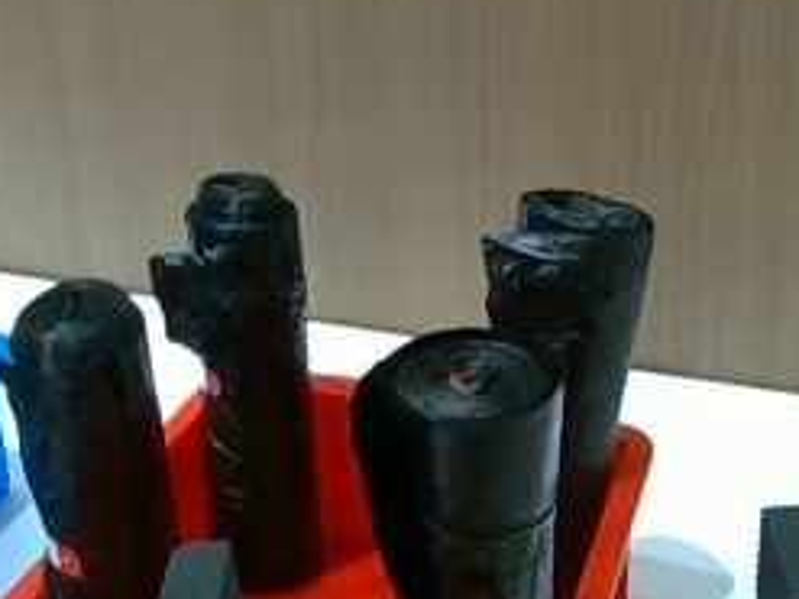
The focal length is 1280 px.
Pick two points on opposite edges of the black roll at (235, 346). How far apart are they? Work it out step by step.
Physical span ≈ 16.0 cm
Edge pixels: (216, 175), (262, 587)
Span in pixels = √((262 − 216)² + (587 − 175)²) = 415 px
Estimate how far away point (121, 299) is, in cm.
36.4
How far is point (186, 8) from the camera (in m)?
0.659
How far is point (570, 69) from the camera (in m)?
0.606
